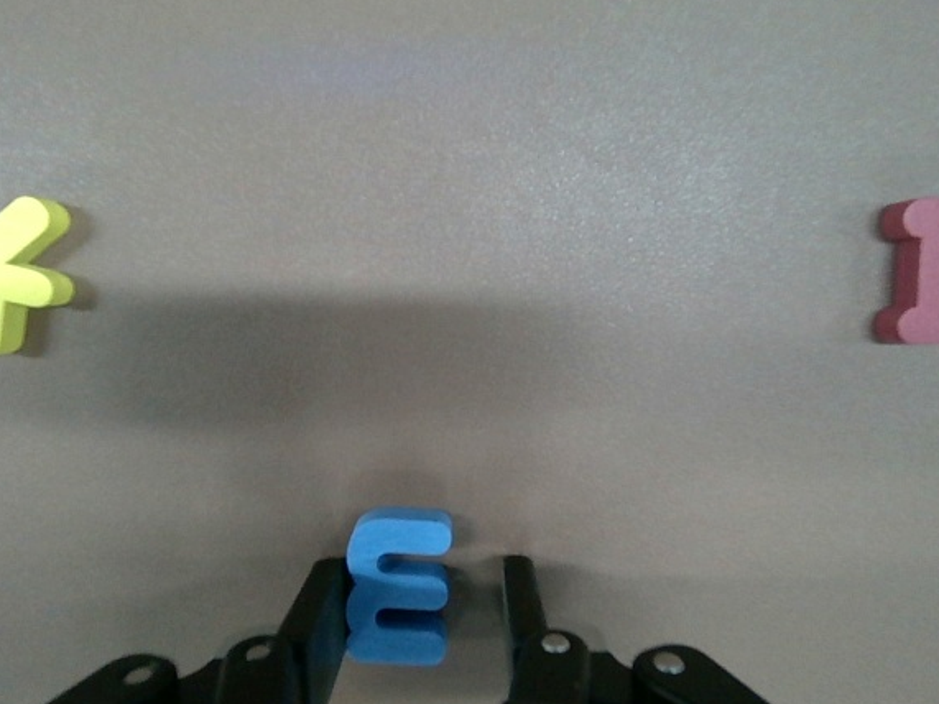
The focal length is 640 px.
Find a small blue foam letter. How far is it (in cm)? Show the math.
Pixel: (395, 599)
Endpoints: (393, 663), (401, 507)
Apparent size = sqrt((401 - 393)^2 + (663 - 507)^2) = 156 px
Physical size: about 3.7 cm
Distance = focal length * physical size / apparent size = 640 * 3.7 / 156 = 15.2 cm
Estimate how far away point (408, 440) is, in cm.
14.9
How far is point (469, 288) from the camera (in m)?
0.144
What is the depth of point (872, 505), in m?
0.151
